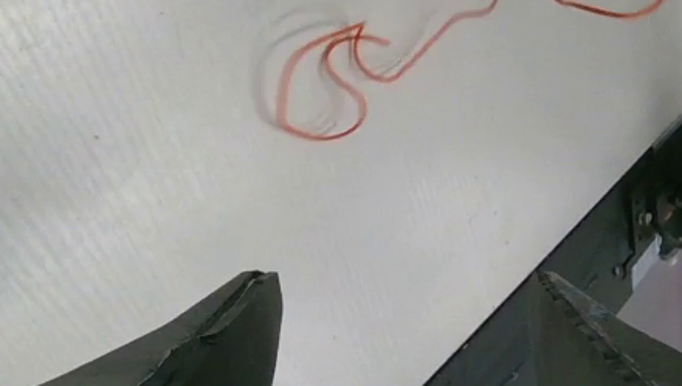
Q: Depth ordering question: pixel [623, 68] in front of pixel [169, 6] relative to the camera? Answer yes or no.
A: no
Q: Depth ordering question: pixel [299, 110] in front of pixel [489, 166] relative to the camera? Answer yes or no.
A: yes
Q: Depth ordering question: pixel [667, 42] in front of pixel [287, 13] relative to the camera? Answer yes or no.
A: no
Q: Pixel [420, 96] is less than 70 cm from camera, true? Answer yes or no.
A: yes
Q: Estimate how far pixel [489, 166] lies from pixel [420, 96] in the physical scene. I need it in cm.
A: Around 8.3 cm, point to point.
